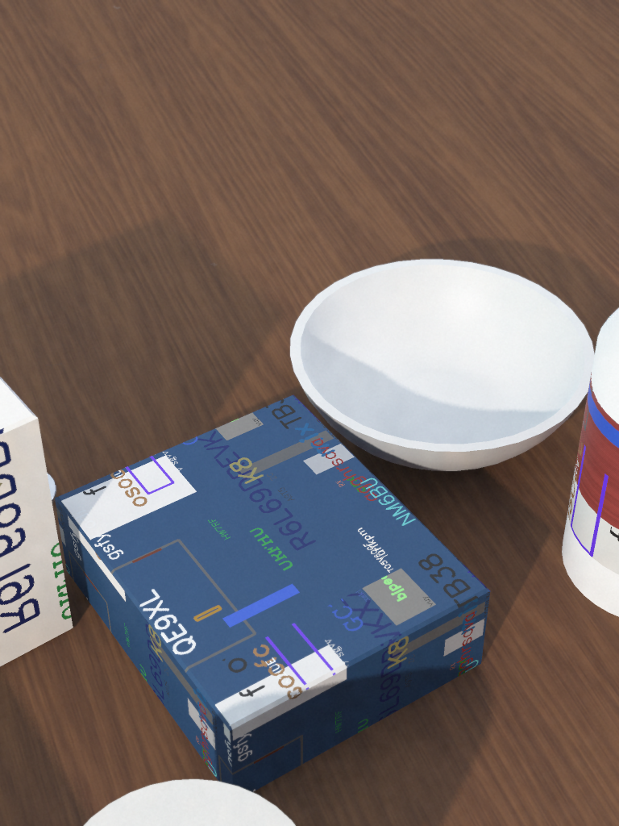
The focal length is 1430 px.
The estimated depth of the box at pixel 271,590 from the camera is 34.0 cm.
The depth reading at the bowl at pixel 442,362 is 44.3 cm.
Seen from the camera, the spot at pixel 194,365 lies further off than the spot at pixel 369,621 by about 11.5 cm.
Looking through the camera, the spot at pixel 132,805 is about 26.8 cm away.
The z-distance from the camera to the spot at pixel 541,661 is 36.1 cm.
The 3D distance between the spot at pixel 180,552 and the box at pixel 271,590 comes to 2.6 cm.
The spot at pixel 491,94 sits 57.6 cm from the camera.
